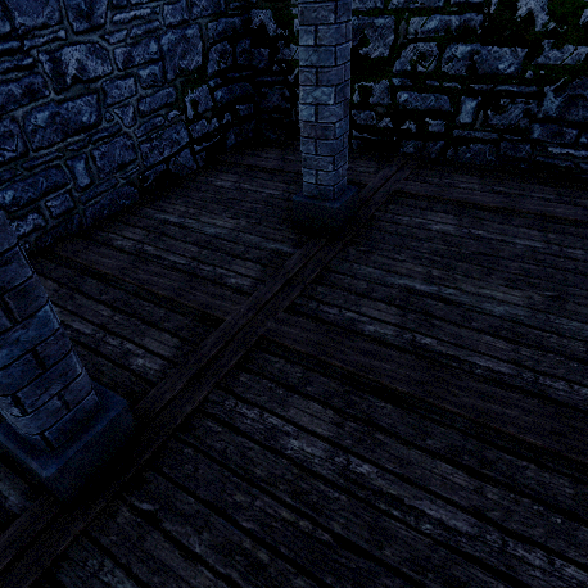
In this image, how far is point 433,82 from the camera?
218 inches

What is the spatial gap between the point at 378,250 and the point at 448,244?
713 mm

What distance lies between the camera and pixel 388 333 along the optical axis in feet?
10.6

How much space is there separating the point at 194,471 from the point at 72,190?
3.74 meters

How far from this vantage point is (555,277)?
3713 millimetres

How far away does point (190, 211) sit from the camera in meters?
5.10

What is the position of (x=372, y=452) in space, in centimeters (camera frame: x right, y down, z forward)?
(46, 93, 245)

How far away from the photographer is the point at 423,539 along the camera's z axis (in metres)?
2.07

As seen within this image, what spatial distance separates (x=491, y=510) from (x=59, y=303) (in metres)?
3.68

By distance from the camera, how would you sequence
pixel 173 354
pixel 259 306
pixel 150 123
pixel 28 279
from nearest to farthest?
pixel 28 279
pixel 173 354
pixel 259 306
pixel 150 123

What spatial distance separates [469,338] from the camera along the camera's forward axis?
3.17 meters

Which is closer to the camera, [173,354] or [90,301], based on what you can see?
[173,354]

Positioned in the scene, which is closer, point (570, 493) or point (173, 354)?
point (570, 493)

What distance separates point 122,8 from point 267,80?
2.55 m

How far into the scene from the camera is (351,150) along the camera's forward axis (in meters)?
6.51

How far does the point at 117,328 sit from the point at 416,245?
2.96m

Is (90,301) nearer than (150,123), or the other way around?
(90,301)

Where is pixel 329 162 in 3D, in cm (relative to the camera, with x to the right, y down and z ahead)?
(33, -128, 403)

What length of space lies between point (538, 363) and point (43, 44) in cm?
521

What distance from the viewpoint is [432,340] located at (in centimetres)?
316

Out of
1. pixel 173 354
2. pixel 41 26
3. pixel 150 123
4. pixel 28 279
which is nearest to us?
pixel 28 279

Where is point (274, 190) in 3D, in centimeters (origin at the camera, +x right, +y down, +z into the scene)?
(-28, -137, 546)

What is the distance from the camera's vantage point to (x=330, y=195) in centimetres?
425
